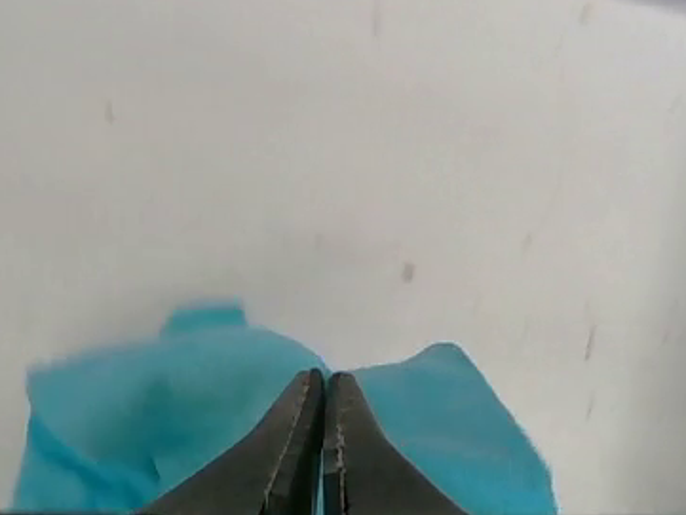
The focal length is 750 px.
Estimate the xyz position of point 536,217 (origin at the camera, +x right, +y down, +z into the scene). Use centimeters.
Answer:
(11.9, -2.4, 45.9)

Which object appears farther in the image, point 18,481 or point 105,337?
point 105,337

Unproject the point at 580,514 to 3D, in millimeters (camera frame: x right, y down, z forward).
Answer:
(134, 145, 408)

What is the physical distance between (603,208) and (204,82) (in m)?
0.264

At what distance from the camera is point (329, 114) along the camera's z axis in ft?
1.570

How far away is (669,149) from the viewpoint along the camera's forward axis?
0.470 m

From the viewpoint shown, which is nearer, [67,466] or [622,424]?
[67,466]

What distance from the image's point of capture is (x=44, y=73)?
489 mm

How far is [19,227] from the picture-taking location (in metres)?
0.460

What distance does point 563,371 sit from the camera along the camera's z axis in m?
0.432

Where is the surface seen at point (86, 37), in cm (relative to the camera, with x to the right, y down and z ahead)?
(-16.7, -14.3, 49.6)

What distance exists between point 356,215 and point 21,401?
0.741ft

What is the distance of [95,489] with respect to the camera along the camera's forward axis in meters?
0.366

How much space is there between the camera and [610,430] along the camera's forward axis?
42.2cm

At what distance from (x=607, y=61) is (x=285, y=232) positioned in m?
0.237

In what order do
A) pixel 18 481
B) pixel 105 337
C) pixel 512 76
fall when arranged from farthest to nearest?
pixel 512 76, pixel 105 337, pixel 18 481

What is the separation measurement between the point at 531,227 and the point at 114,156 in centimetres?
26.2

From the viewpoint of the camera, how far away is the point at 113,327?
0.442m

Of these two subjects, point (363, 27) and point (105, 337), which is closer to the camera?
point (105, 337)

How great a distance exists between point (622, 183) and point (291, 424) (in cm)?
40.3

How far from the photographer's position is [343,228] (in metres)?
0.457

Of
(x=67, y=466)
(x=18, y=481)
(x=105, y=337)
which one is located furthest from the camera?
(x=105, y=337)

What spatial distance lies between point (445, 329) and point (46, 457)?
23.1 centimetres
